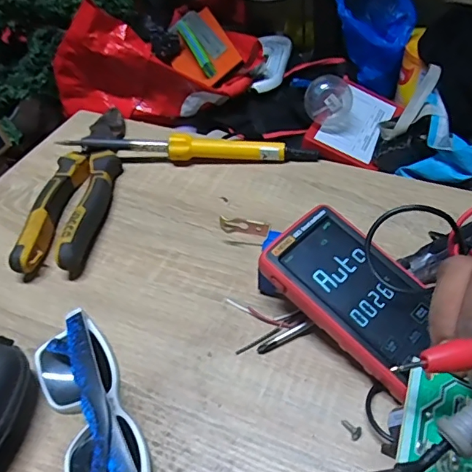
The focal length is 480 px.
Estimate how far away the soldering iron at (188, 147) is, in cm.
49.7
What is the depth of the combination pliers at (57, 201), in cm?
47.4
